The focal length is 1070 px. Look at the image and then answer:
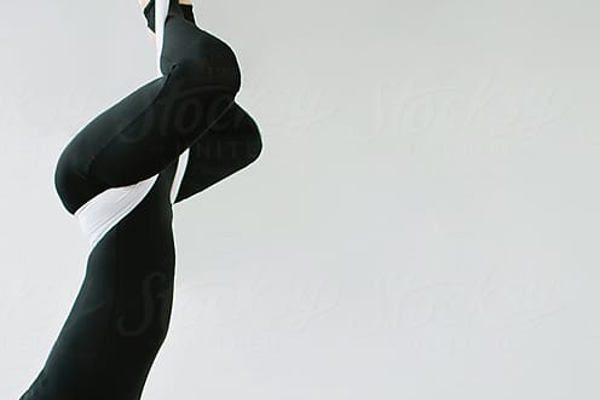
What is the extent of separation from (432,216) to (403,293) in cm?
41

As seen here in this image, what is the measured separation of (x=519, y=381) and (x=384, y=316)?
2.46ft

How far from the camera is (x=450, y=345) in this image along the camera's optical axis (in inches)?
204

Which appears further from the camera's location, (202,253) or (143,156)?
(202,253)

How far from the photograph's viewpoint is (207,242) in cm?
524

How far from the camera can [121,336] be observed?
2.58m

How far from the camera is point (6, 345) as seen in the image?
17.0 ft

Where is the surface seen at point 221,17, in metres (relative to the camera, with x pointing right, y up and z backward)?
(-0.38, 0.89, -5.44)

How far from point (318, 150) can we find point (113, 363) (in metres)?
2.89

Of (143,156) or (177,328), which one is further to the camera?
(177,328)

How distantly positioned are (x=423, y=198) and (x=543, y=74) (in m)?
0.89

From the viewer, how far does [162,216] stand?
110 inches

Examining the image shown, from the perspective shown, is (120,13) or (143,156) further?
(120,13)

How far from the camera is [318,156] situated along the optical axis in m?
5.32

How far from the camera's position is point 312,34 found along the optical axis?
5.42m

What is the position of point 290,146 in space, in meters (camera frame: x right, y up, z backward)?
(-0.04, 0.26, -5.33)

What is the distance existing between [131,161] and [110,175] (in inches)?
3.0

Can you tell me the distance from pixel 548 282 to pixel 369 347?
3.15 feet

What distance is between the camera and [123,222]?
8.88ft

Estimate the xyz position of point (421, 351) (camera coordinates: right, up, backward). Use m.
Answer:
(0.60, -0.74, -5.18)

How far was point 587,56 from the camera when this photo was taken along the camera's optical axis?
5453 mm
